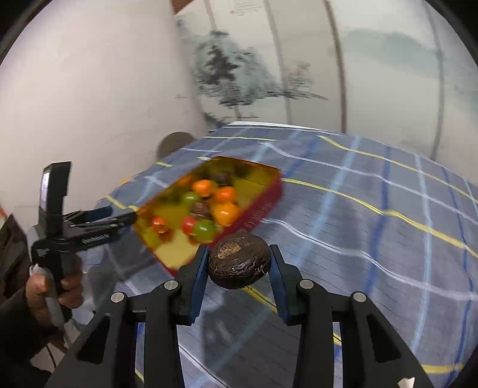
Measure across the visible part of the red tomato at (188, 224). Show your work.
True size ≈ 3.1 cm
Endpoints: (185, 234), (191, 216)
Size in the image = √((191 − 185)² + (234 − 216)²) = 19 px
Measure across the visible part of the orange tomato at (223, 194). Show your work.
True size ≈ 3.9 cm
Endpoints: (214, 194), (236, 194)
Size in the image = 236 − 214 = 22 px
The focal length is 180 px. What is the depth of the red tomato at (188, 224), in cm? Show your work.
Depth = focal length × true size ÷ size in the image = 180 × 3.1 ÷ 19 = 29.4 cm
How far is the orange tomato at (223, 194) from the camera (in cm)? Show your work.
Depth = focal length × true size ÷ size in the image = 180 × 3.9 ÷ 22 = 31.9 cm
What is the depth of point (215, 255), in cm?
10.4
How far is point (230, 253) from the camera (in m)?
0.10
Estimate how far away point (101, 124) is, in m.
1.13
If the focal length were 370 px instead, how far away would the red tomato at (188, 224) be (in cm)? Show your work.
Depth = focal length × true size ÷ size in the image = 370 × 3.1 ÷ 19 = 60.4 cm
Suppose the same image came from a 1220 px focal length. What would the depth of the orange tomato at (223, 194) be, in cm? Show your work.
Depth = focal length × true size ÷ size in the image = 1220 × 3.9 ÷ 22 = 216.3 cm
